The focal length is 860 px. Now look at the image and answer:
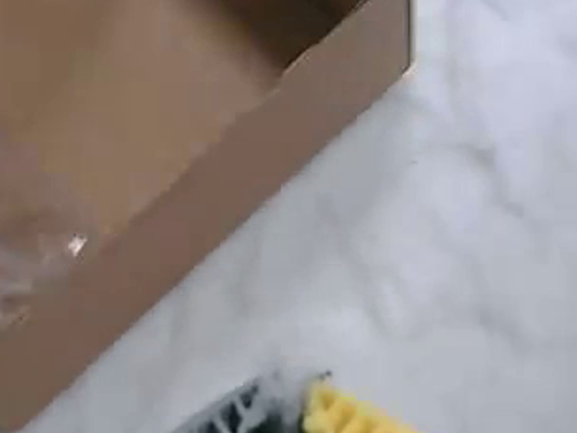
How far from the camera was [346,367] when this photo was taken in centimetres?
23.3

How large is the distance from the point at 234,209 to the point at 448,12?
3.66 inches

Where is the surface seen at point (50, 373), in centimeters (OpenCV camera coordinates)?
(-6.2, 4.1, 22.9)

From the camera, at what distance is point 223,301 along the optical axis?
0.806 feet

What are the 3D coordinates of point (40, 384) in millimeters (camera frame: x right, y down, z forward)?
(-65, 44, 230)

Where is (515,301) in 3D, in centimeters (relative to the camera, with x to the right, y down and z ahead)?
(6.2, 2.3, 23.1)

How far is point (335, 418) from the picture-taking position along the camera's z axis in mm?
121

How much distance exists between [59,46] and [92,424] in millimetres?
126

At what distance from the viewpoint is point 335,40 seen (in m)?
0.219

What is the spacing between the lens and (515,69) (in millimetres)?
255

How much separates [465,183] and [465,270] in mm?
26

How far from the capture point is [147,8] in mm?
289

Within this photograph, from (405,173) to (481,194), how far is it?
23mm

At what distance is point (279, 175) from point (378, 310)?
4.8 centimetres

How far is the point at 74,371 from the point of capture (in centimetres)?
23.8

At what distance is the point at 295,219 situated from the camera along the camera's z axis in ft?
0.822

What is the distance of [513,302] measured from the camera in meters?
0.231

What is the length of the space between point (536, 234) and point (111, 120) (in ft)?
0.447
